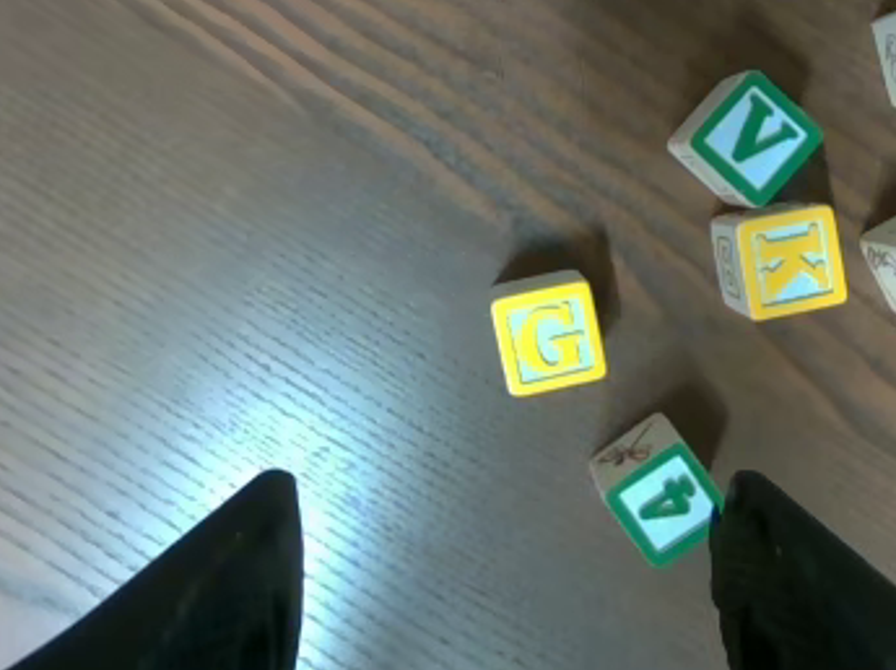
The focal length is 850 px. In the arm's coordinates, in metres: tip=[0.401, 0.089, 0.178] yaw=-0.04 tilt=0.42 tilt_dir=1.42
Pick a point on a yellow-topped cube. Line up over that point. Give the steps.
Yellow-topped cube: at (544, 320)
Where the gripper would land: (470, 304)
Error right in the image ≈ 0.022 m
Error up in the image ≈ 0.000 m
Image right, in the arm's axes = (cos(yaw), sin(yaw)) = (cos(-0.04), sin(-0.04)) = (0.999, -0.040)
Image up, in the arm's axes = (-sin(yaw), cos(yaw)) = (0.040, 0.999)
Move = error right × image right + error up × image up = 0.022 × (0.999, -0.040) + 0.000 × (0.040, 0.999) = (0.022, -0.001) m
New position = tip + move = (0.401, 0.089) + (0.022, -0.001) = (0.423, 0.088) m
Length of the move = √(0.022² + (-0.001)²) = 0.022 m
Lined up to begin with (within 0.02 m)? 0.022 ≥ 0.02, so no
